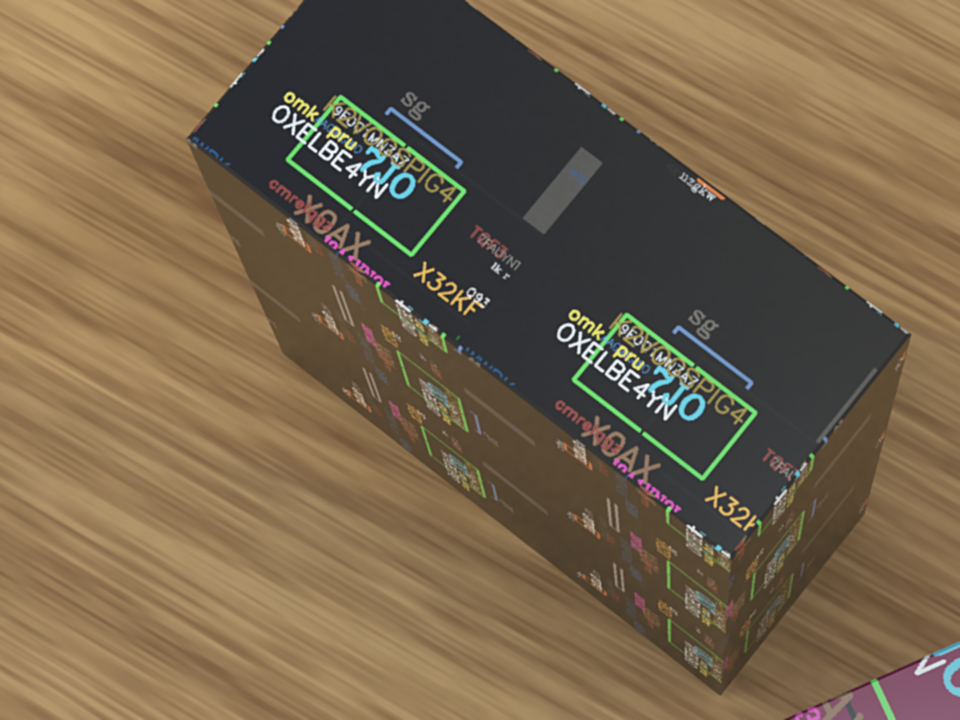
Q1. Find the distance between pixel 862,486 and the camera. No need to be exact.
A1. Approx. 89 centimetres.

Q2. Between pixel 752,639 and the box @ 554,315, what's the distance? No need to be exact.
A2. Approx. 18 centimetres.

Q3. What is the true 3D distance from pixel 510,202 to pixel 655,592? No need to be exact.
A3. Approx. 14 centimetres.

